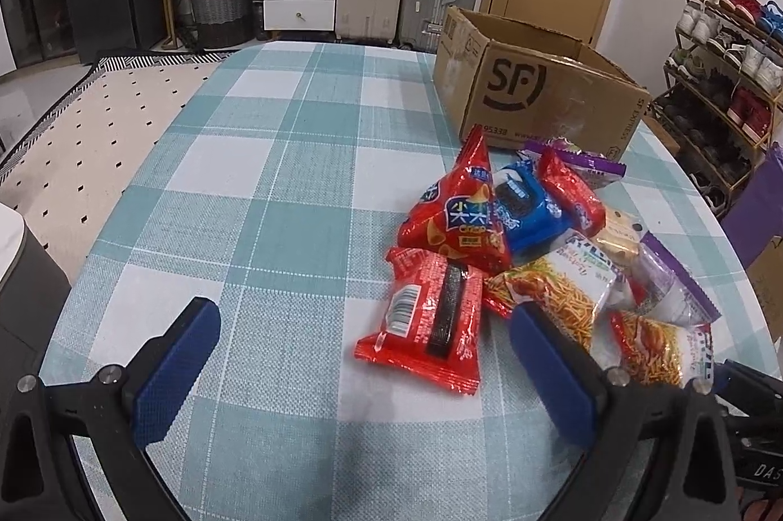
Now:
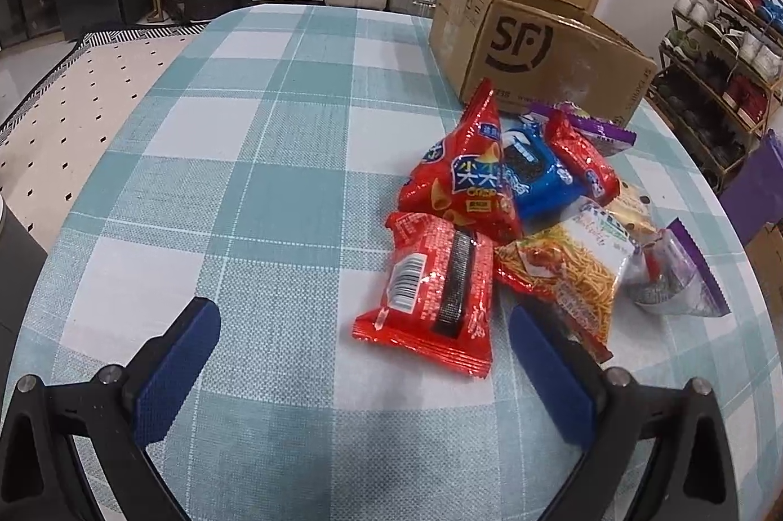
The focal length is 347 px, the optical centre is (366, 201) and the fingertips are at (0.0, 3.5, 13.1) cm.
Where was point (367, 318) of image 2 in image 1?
[368, 341]
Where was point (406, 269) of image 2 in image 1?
[403, 298]
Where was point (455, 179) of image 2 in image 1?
[448, 218]
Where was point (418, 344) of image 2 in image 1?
[413, 364]
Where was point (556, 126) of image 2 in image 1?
[547, 163]
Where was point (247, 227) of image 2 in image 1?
[263, 259]
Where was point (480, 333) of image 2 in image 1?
[468, 355]
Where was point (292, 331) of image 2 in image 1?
[301, 352]
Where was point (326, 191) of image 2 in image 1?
[334, 227]
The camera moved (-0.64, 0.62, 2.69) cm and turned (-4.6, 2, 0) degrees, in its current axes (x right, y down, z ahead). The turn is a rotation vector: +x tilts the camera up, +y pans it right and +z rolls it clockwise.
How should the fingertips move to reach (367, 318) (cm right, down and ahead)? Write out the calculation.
Match in image 1: (368, 341)
Lens distortion: small
With the camera's turn undone = (368, 341) rotated by (4.6, -2, 0) degrees = (356, 310)
Disparity in x = 356 - 367 = -11 px
Pixels from centre = 356 - 366 = -10 px
Depth = (focal length * move right - pixels from centre * move ahead) / disparity = (347 * (-0.64) - (-10) * 2.69) / (-11) = (-222.08 - (-26.9)) / (-11) = -195.18 / (-11) = 17.7 cm
Right of the camera ≈ 0.1 cm
Down from the camera ≈ 6.2 cm
From the fingertips = (right, down, depth) - fingertips = (0.1, 6.2, 17.7) - (0.0, 3.5, 13.1) = (0.1, 2.7, 4.6) cm
Between the fingers? no
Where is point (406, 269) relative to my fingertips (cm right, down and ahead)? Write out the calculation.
Match in image 1: (403, 298)
Lens distortion: too large to triangulate
Estimated depth ≈ 18.4 cm
Right of the camera = (x - centre x) * depth / focal length = (406 - 366) * 18.4 / 347 = 2.1 cm
Down from the camera = (y - centre y) * depth / focal length = (269 - 201) * 18.4 / 347 = 3.6 cm
From the fingertips = (right, down, depth) - fingertips = (2.1, 3.6, 18.4) - (0.0, 3.5, 13.1) = (2.1, 0.1, 5.3) cm
Between the fingers? no
